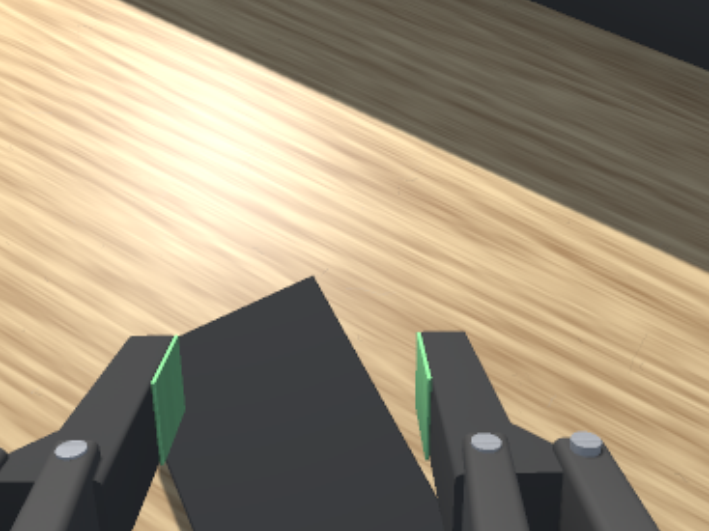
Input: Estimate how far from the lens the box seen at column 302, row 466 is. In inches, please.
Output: 9.1 inches
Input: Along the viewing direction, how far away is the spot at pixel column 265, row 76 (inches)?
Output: 14.1 inches
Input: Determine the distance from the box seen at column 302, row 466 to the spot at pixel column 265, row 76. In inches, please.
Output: 7.9 inches
